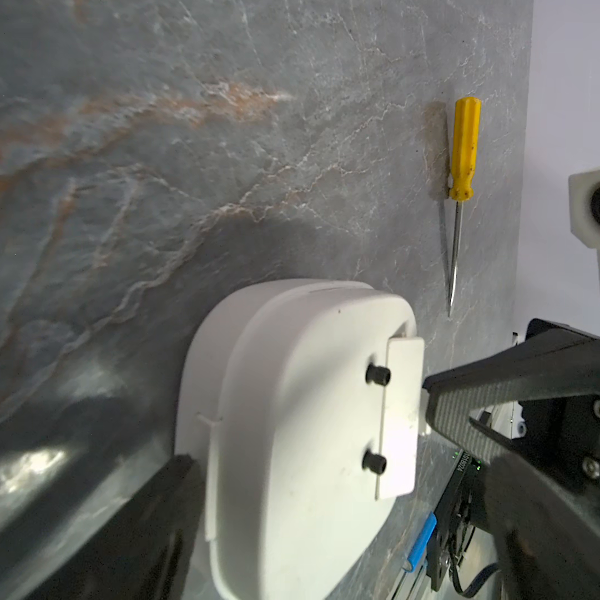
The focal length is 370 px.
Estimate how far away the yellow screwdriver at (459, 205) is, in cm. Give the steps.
Actual size ≈ 16.1 cm
Edges: (450, 317), (469, 97)
Apparent size = √((469 - 450)² + (317 - 97)²) = 221 px
Distance = focal length · actual size / apparent size = 370 · 16.1 / 221 = 27.0 cm
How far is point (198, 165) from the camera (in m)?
0.110
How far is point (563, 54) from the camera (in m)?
0.510
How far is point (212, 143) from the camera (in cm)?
11.3
